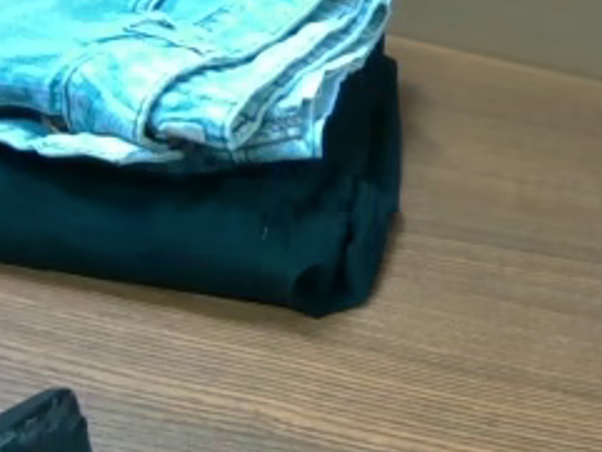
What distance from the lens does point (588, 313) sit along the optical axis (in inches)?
14.74

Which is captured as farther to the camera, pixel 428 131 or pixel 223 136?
pixel 428 131

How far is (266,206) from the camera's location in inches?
14.28

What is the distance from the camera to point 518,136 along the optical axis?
0.506m

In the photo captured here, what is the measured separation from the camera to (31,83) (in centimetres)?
36.3

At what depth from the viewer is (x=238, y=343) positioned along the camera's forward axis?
35.0cm

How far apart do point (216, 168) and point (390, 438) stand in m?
0.137

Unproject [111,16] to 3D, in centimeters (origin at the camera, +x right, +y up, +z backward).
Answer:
(-8.8, 10.1, -40.9)

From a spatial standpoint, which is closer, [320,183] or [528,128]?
[320,183]

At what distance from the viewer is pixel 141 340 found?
349 millimetres

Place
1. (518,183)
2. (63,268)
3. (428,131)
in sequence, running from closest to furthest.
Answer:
1. (63,268)
2. (518,183)
3. (428,131)

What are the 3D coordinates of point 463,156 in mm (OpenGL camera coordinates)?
(97, 42, -481)

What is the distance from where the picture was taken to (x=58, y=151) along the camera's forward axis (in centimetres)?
35.7

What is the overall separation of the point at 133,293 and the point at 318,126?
10.6 centimetres

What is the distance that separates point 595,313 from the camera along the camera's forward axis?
1.230ft

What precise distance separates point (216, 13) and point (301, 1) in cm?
4.2

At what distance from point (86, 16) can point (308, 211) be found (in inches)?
5.64

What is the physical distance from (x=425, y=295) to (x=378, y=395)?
0.065 m

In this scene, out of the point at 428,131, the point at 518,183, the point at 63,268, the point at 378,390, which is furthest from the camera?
the point at 428,131

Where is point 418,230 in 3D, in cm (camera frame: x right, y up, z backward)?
(6.1, -0.3, -41.8)

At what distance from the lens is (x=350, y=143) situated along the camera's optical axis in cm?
42.0

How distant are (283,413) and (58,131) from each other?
152 mm

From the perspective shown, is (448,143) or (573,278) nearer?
(573,278)
